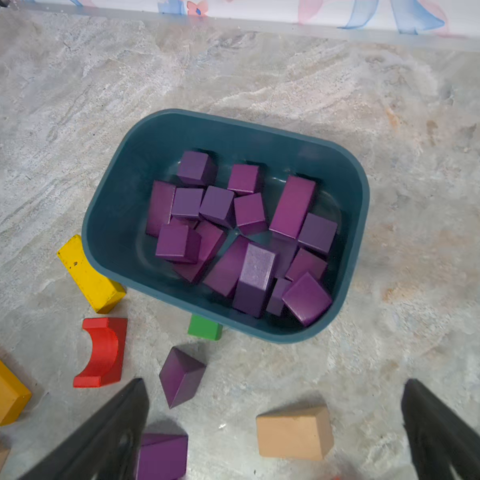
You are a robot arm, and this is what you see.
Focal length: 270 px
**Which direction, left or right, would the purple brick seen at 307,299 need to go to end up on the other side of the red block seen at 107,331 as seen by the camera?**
left

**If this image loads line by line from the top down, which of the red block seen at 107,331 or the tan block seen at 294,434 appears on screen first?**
the red block

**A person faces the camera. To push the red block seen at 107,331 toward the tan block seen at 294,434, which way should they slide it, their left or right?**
left

